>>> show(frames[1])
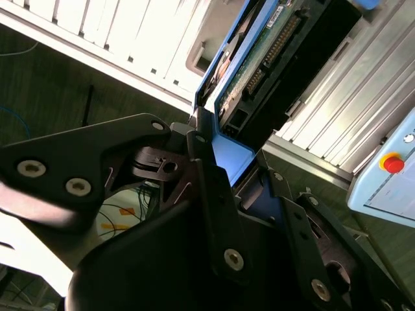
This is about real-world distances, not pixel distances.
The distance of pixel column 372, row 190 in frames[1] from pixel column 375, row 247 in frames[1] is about 1.37 m.
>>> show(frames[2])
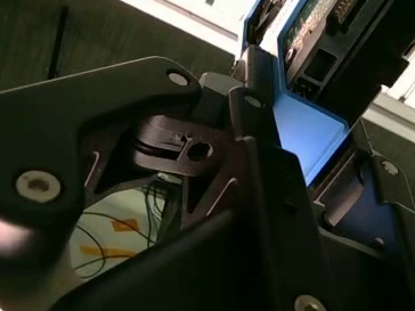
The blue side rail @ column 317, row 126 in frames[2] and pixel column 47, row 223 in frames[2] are 0.09 m apart.
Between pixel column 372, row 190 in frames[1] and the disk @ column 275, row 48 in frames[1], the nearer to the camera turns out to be the disk @ column 275, row 48 in frames[1].
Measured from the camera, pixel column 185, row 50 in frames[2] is 1.34 m away.
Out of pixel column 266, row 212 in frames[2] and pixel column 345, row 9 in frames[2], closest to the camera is pixel column 266, row 212 in frames[2].
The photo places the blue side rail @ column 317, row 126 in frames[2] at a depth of 0.13 m.
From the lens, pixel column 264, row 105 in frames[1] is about 0.12 m away.
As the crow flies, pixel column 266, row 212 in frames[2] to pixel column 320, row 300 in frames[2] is 0.02 m.
